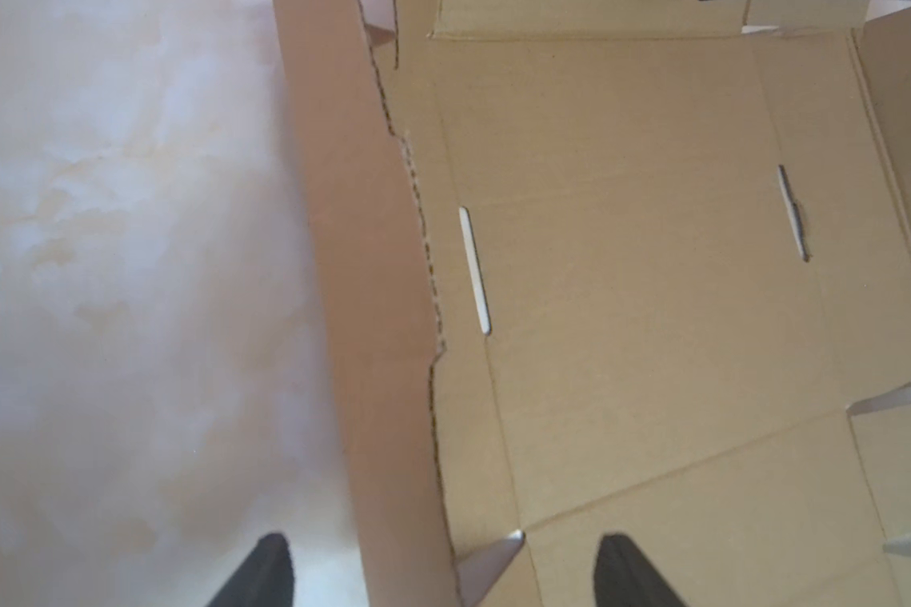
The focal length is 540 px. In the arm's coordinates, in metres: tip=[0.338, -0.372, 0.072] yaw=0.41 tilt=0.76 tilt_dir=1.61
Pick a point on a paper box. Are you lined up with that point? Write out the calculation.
Paper box: at (625, 244)
Going straight down, the gripper lands at: (364, 503)
Offset right in the image ≈ 0.092 m
Offset up in the image ≈ 0.077 m
Image right, in the arm's axes = (cos(yaw), sin(yaw)) = (cos(0.41), sin(0.41)) = (0.917, 0.399)
Image up, in the arm's axes = (-sin(yaw), cos(yaw)) = (-0.399, 0.917)
Move = offset right × image right + offset up × image up = 0.092 × (0.917, 0.399) + 0.077 × (-0.399, 0.917) = (0.054, 0.107) m
Target = tip + move = (0.338, -0.372) + (0.054, 0.107) = (0.392, -0.265) m
Distance to move = √(0.054² + 0.107²) = 0.120 m
Lined up (within 0.02 m)? 0.120 ≥ 0.02, so no
